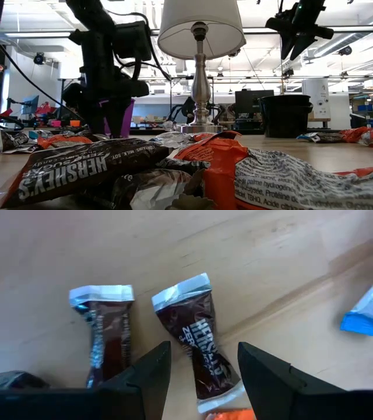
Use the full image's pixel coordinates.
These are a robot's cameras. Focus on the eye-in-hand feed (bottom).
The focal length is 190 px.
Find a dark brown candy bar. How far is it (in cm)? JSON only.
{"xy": [200, 347], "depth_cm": 9.8}
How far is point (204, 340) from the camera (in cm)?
9.8
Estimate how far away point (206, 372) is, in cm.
10.0
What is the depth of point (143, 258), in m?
0.102
